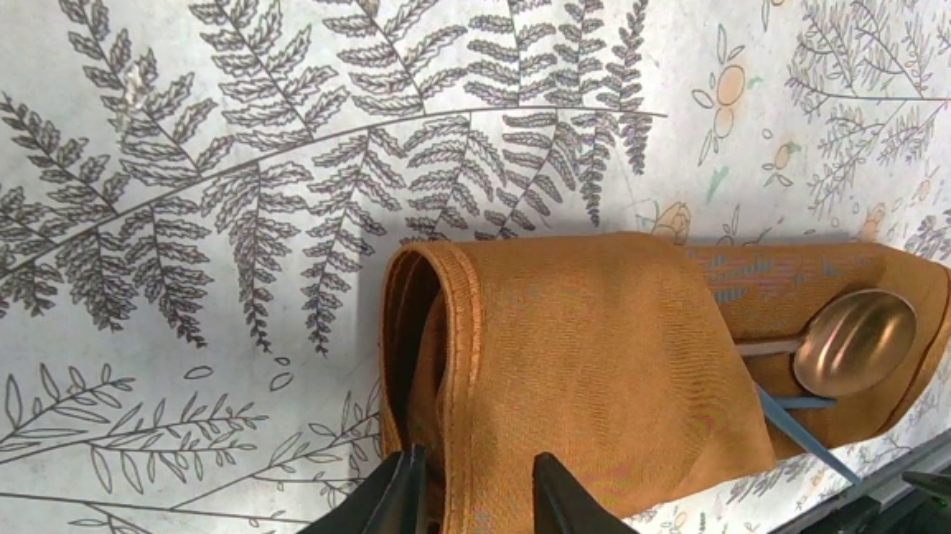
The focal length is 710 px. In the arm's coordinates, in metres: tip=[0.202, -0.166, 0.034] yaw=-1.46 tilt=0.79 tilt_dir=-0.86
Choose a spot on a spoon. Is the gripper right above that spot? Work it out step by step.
Spoon: at (852, 345)
Spot straight below the gripper: (468, 455)
Error right in the image ~ 0.183 m
Error up in the image ~ -0.025 m (measured in the arm's xy plane; from this camera angle, the point appears above the landing spot)
Image right, in the arm's axes = (cos(yaw), sin(yaw)) = (cos(-1.46), sin(-1.46)) = (0.111, -0.994)
Image up, in the arm's axes = (-sin(yaw), cos(yaw)) = (0.994, 0.111)
Move = error right * image right + error up * image up = 0.183 * (0.111, -0.994) + (-0.025) * (0.994, 0.111) = (-0.005, -0.185) m
Goal = tip + move = (0.202, -0.166) + (-0.005, -0.185) = (0.197, -0.351) m
Length of the move = sqrt((-0.005)**2 + (-0.185)**2) = 0.185 m
Lined up (within 0.02 m)? 0.185 >= 0.02, so no
